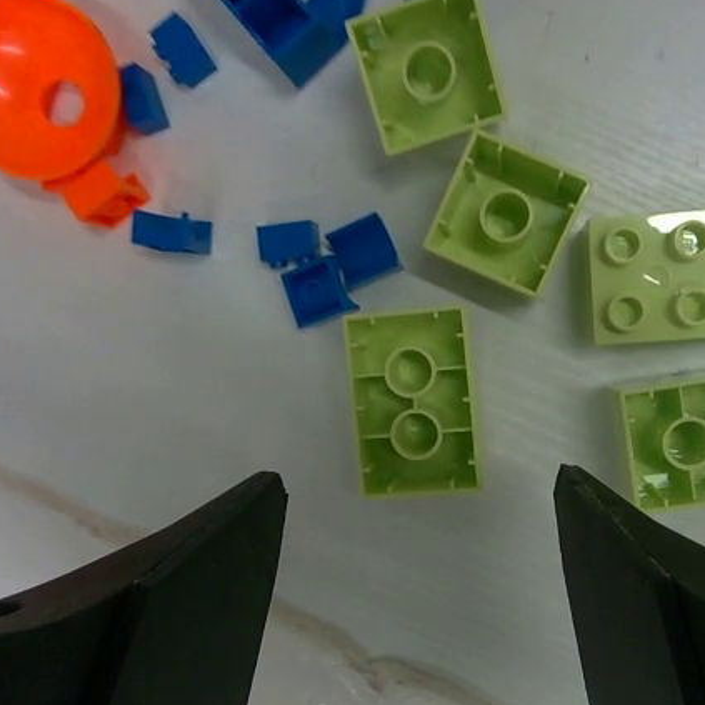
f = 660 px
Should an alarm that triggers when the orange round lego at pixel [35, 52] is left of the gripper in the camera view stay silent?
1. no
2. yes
1

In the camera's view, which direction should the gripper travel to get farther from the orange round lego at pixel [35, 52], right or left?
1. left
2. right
2

